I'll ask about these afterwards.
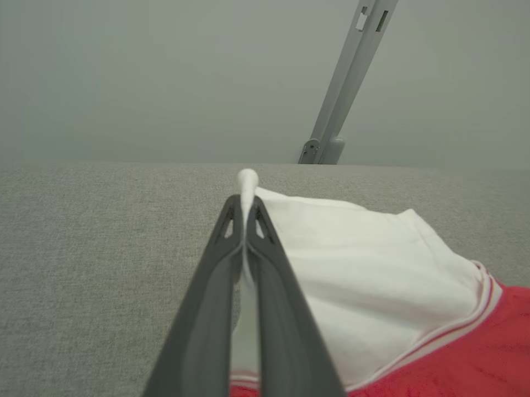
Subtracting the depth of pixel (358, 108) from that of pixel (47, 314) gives -45.9 cm.
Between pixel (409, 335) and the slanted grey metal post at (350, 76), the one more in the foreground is pixel (409, 335).
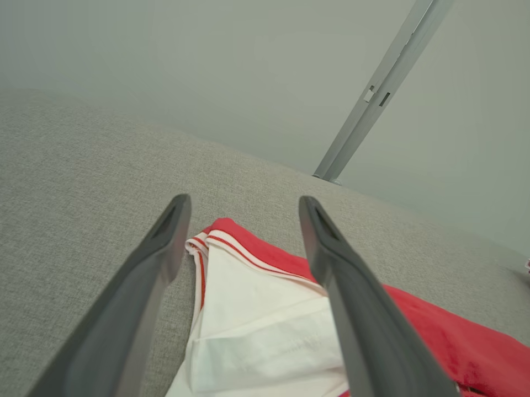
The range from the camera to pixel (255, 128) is 69.9 cm.
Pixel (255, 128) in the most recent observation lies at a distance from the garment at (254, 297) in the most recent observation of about 56.9 cm.
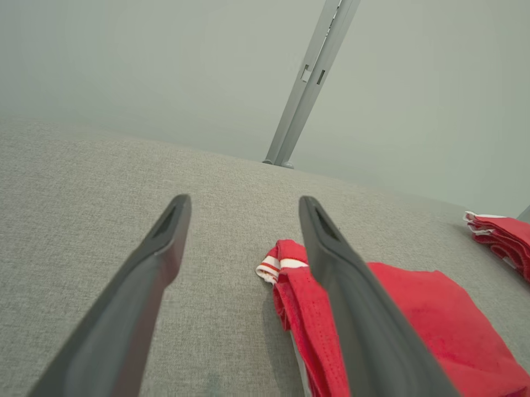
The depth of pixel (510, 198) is 105.6 cm.
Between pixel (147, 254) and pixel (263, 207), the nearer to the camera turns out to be pixel (147, 254).
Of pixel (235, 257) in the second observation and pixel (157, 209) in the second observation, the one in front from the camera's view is pixel (235, 257) in the second observation.
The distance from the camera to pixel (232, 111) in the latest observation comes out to 66.7 cm.
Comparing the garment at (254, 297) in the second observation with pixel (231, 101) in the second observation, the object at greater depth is pixel (231, 101) in the second observation.
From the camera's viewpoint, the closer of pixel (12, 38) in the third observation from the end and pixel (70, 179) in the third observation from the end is pixel (70, 179) in the third observation from the end.
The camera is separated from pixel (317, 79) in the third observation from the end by 52.8 cm.
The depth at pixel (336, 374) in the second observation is 18.0 cm.
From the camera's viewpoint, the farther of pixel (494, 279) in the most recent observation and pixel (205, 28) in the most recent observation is pixel (205, 28) in the most recent observation.
